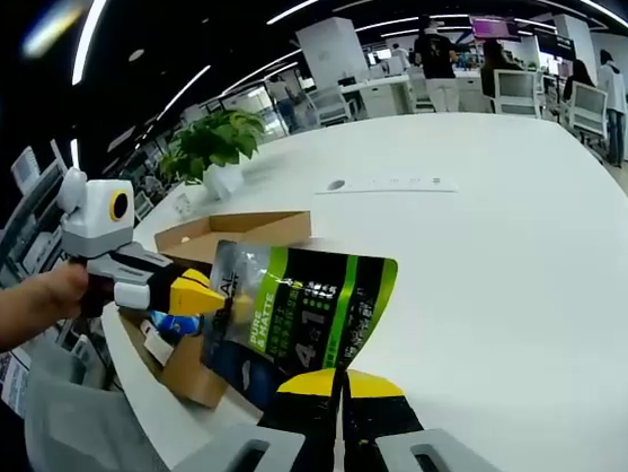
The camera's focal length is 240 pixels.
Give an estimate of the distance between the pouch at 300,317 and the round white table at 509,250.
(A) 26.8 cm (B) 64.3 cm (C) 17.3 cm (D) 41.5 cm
(A) 26.8 cm
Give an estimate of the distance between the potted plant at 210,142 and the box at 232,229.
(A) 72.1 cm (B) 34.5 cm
(B) 34.5 cm
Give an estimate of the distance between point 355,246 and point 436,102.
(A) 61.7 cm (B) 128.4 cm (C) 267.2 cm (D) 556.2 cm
(C) 267.2 cm
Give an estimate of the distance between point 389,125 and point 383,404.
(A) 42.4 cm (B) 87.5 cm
(B) 87.5 cm
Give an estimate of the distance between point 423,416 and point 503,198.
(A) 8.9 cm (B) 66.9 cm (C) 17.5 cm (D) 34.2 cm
(D) 34.2 cm
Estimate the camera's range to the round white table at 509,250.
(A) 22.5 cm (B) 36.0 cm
(A) 22.5 cm
